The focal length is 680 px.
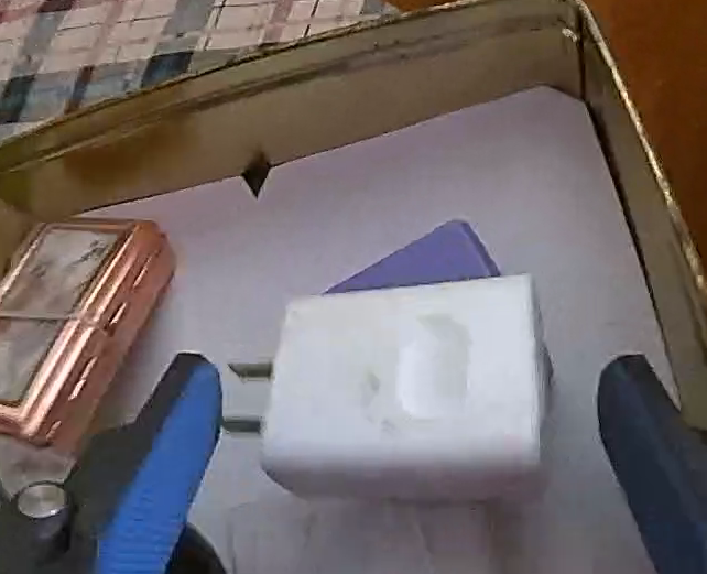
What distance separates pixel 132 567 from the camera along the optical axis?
0.08 m

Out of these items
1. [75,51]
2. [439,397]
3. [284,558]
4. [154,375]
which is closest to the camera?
[439,397]

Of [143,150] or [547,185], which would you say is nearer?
[547,185]

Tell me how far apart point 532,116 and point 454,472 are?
108 mm

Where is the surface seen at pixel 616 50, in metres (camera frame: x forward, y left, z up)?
(0.338, -0.145, 0.128)

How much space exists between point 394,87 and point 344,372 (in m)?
0.09

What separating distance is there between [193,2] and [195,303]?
13.9 centimetres

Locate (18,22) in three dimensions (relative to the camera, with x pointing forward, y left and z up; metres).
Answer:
(0.285, 0.168, 0.123)

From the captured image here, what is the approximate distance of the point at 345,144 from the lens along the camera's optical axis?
0.630 feet

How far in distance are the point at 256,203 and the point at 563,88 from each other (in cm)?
9.3

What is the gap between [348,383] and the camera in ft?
0.38

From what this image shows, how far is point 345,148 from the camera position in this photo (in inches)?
7.55

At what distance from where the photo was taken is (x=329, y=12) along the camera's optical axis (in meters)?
0.24

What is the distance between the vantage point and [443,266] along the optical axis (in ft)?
0.49

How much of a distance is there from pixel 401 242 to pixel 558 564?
0.294 feet

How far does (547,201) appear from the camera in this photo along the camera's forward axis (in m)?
0.17

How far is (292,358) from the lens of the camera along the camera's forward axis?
12.2cm

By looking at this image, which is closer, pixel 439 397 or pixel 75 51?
pixel 439 397

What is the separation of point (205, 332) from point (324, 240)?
0.04m

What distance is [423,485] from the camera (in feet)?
0.36

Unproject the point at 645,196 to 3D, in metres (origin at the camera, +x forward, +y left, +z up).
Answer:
(0.133, -0.062, 0.018)

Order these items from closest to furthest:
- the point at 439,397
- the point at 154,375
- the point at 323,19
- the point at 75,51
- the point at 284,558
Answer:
the point at 439,397 → the point at 284,558 → the point at 154,375 → the point at 323,19 → the point at 75,51

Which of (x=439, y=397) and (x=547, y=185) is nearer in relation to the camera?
(x=439, y=397)
